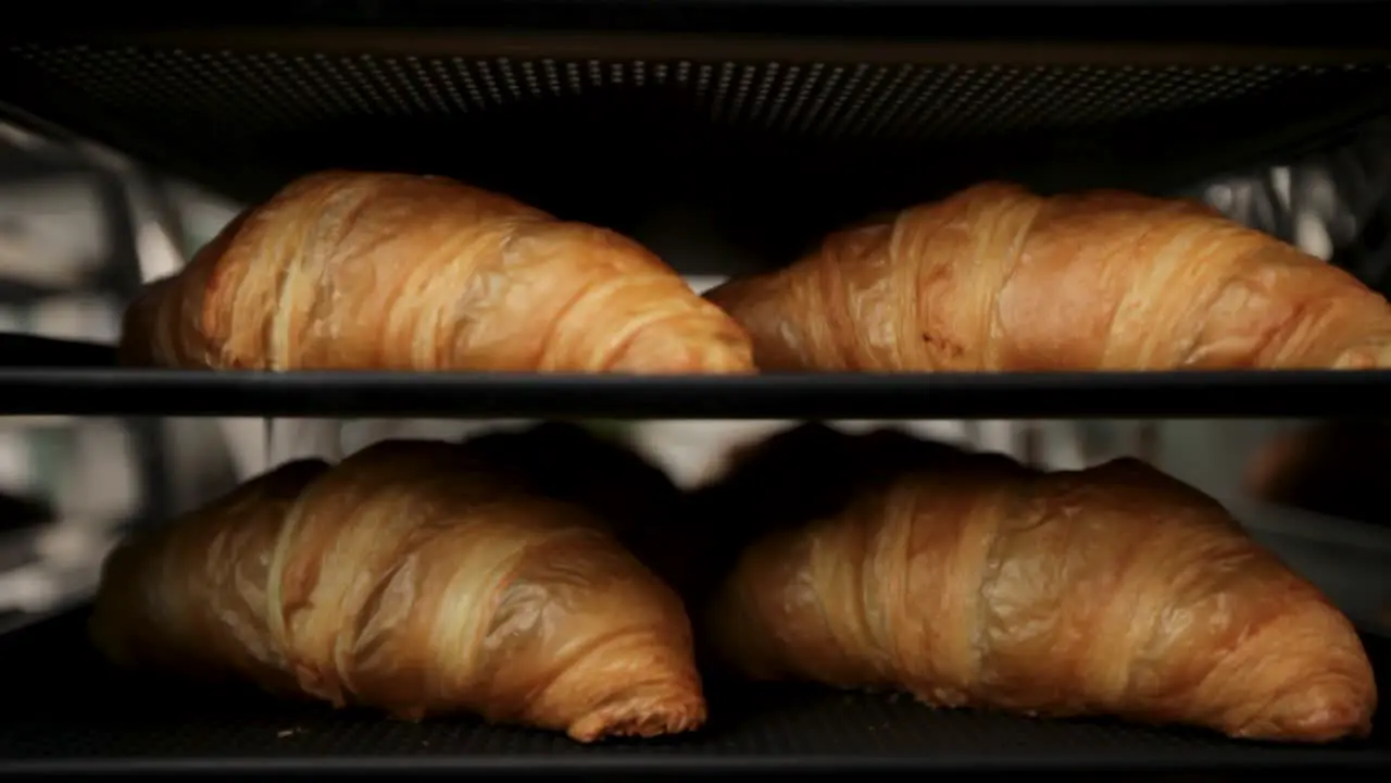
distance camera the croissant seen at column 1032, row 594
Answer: The depth is 0.363 meters.
